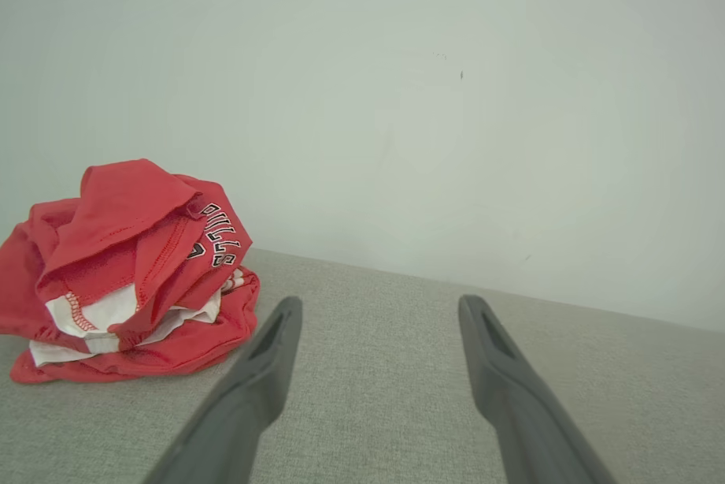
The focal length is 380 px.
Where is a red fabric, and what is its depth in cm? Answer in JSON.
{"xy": [145, 234], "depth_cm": 26.1}
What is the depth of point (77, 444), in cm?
21.6
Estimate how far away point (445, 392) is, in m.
0.29
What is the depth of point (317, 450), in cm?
23.6
